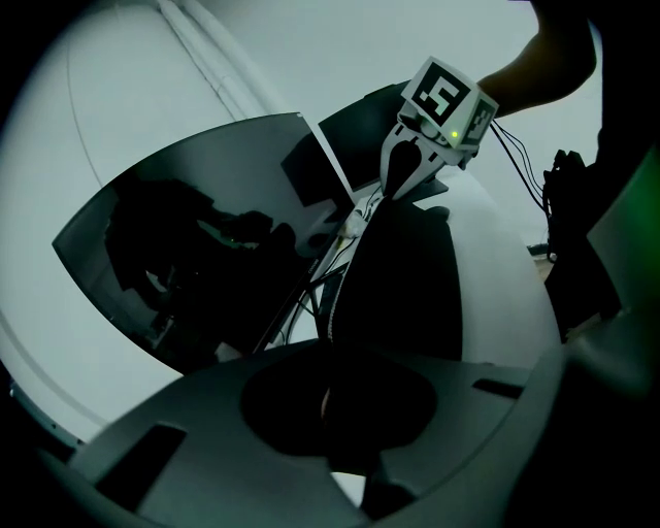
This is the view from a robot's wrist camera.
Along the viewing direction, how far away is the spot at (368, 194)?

Approximately 85.2 cm

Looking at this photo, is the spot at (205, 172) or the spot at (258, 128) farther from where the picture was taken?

The spot at (258, 128)

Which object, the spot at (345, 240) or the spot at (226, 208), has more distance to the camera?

The spot at (345, 240)

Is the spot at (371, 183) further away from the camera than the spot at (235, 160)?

Yes

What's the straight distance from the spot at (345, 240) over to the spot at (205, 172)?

Approximately 49.2 cm

